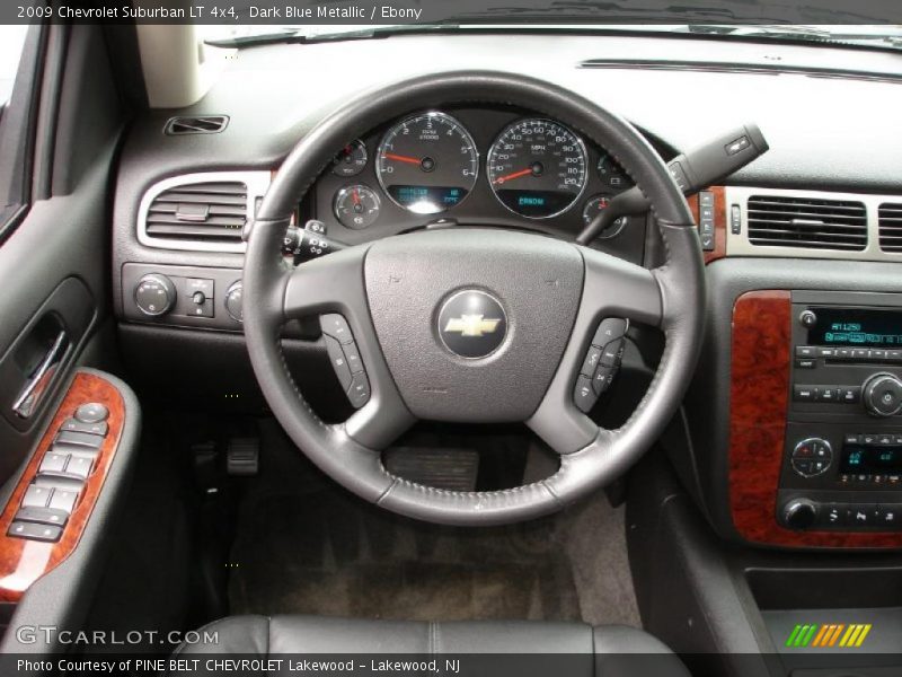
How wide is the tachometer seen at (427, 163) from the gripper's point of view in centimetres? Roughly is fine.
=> 10 centimetres
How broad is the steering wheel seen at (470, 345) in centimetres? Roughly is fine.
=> 41 centimetres
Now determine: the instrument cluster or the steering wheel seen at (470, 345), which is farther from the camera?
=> the instrument cluster
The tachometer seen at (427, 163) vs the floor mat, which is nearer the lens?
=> the tachometer
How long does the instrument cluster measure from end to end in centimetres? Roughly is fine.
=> 32 centimetres
